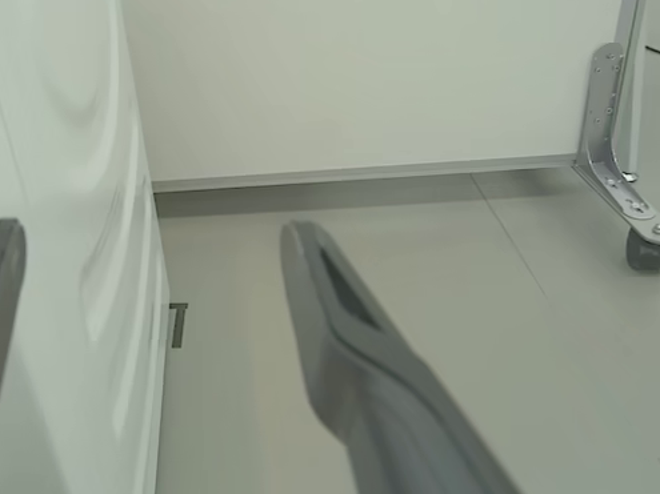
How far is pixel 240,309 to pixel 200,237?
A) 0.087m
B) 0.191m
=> B)
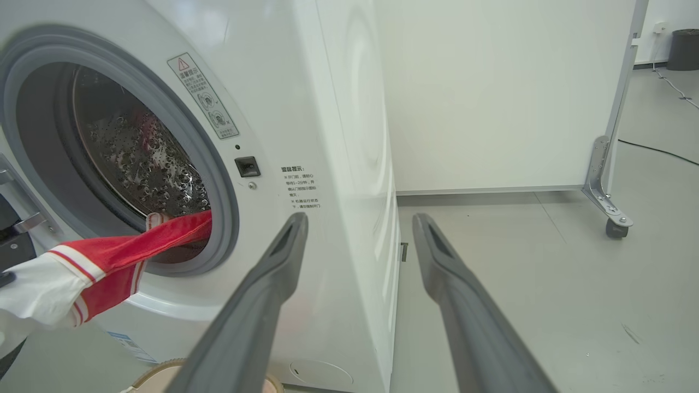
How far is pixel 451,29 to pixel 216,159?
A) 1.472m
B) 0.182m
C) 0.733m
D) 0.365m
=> C)
